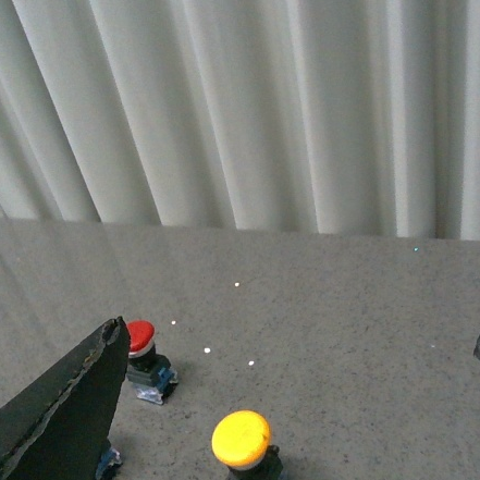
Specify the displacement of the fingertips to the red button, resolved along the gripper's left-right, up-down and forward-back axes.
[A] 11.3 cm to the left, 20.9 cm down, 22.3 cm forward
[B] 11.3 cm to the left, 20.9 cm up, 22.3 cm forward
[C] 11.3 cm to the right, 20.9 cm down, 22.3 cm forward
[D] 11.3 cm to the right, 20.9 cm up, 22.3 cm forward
A
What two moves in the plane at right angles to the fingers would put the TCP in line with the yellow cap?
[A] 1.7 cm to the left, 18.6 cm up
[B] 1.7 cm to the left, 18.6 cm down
B
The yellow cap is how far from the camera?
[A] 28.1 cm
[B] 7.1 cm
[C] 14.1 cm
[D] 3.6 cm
A
